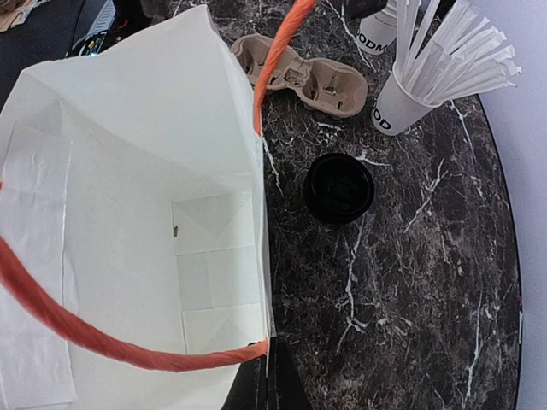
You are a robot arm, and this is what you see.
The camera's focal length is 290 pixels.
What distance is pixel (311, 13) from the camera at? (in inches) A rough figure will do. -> approximately 20 inches
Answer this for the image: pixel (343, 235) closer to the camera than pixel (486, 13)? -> yes
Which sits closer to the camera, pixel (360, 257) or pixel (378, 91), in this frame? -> pixel (360, 257)
